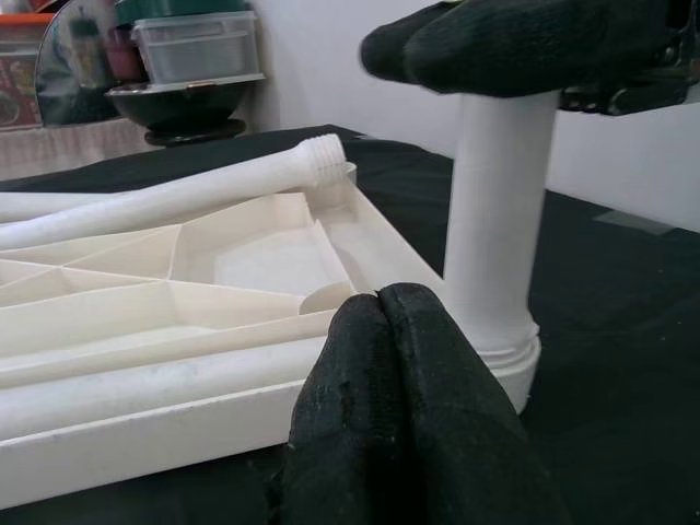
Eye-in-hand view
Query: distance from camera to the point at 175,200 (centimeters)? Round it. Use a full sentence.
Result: Seen from the camera, the point at 175,200 lies at a depth of 35 cm.
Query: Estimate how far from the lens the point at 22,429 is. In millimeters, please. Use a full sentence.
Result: The z-distance from the camera to the point at 22,429 is 155 mm.
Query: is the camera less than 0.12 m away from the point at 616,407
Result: no
